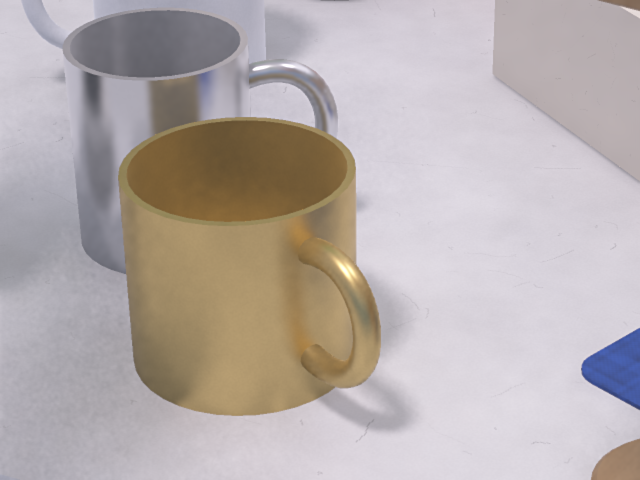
- I want to know how far point column 555, row 195 is from the mug at column 245, row 280.
1. 5.0 in
2. 8.6 in
- 2
- Report the depth value at point column 555, row 195.
1. 14.2 in
2. 63.5 in
3. 30.0 in
4. 134.4 in
- 3
- Judging from the image, how far is point column 314, row 183 from point column 296, row 129?
1. 4.4 in
2. 1.5 in
3. 0.9 in
4. 2.6 in
- 3
- Point column 209, row 355: more than 10 in from the lens or not?
1. No
2. Yes
- 2
- Distance of the mug at column 245, row 280 from the lens?
1. 16.5 in
2. 23.3 in
3. 11.7 in
- 2
- how far between point column 285, row 124 and point column 209, row 355
1. 29.6 in
2. 7.6 in
3. 3.9 in
4. 15.0 in
- 3
